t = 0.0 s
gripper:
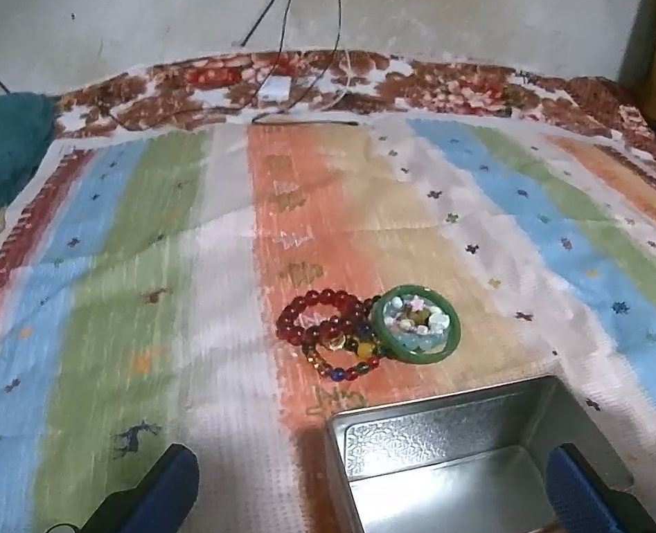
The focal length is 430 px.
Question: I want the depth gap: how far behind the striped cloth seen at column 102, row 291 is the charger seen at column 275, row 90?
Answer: 53.7 centimetres.

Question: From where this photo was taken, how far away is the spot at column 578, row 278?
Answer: 41.8 centimetres.

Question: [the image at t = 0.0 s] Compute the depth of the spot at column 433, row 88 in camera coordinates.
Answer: 97.1 centimetres.

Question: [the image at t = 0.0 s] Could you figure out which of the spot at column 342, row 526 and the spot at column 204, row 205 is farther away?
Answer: The spot at column 204, row 205.

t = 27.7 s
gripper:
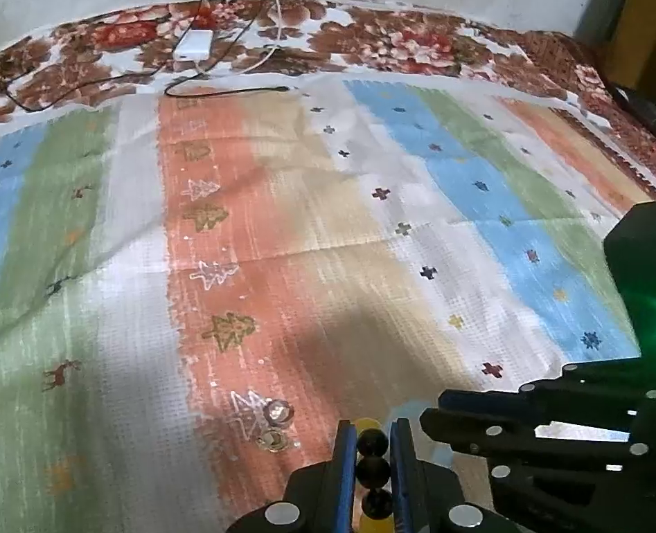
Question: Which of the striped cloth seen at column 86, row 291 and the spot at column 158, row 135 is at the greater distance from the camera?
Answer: The spot at column 158, row 135.

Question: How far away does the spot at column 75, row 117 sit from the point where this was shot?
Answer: 54.7 centimetres.

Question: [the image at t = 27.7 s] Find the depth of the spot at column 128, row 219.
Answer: 39.7 centimetres.

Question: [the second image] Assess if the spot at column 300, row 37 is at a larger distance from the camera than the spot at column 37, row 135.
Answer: Yep.

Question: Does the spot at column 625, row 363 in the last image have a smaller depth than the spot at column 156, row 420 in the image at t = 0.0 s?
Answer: Yep.

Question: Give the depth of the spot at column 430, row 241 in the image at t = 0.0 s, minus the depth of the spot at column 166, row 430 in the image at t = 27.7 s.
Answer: 20.5 centimetres.

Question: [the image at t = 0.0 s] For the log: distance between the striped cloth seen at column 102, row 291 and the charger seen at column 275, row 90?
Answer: 68.9 centimetres.

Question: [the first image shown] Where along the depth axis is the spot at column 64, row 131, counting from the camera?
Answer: 76.3 centimetres.

